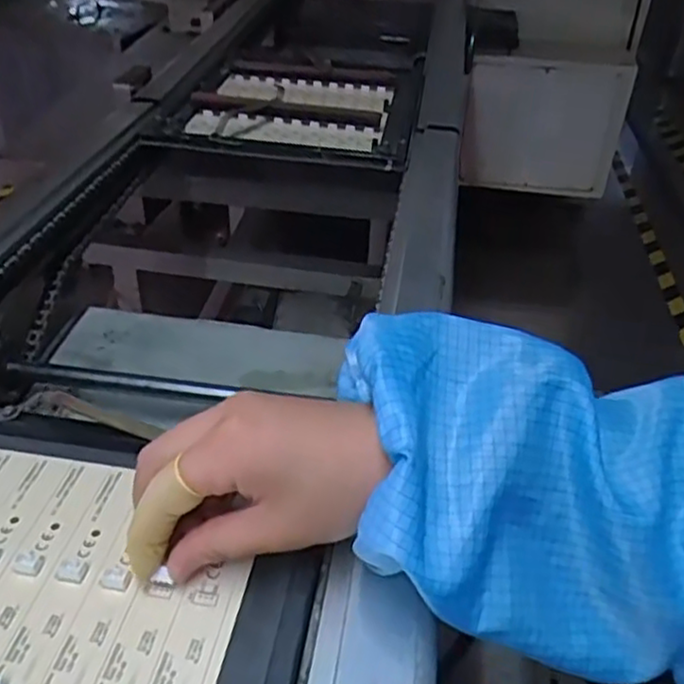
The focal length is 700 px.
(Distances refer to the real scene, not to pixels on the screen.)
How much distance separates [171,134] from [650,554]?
56.6cm

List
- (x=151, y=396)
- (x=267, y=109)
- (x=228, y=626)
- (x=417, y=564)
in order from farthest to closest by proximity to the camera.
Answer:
(x=267, y=109) → (x=151, y=396) → (x=228, y=626) → (x=417, y=564)

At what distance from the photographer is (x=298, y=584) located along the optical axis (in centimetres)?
29.8

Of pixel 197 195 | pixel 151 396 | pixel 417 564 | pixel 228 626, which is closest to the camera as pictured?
pixel 417 564

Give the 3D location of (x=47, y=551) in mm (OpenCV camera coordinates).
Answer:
(-132, 94, 315)

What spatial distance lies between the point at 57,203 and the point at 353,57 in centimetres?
67.2

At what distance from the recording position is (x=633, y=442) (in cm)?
31.4

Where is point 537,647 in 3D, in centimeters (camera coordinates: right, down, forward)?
(8.1, 12.6, 29.0)

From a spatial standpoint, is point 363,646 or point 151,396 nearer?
point 363,646

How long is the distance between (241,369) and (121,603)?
30.6 cm

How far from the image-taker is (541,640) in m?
0.292

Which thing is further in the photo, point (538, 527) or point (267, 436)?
point (538, 527)

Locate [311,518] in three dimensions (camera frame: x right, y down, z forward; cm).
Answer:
(-1.3, 7.2, 28.6)

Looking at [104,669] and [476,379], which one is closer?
[104,669]

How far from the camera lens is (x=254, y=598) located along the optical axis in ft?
0.972

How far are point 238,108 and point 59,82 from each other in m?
1.133

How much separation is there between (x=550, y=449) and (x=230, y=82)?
66.4 centimetres

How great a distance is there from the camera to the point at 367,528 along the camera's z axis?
0.259 metres

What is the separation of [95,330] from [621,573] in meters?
0.484

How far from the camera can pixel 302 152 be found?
2.213 ft

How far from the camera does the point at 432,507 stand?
0.277 meters

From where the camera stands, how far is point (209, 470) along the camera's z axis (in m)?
0.273

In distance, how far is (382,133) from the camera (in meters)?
0.726
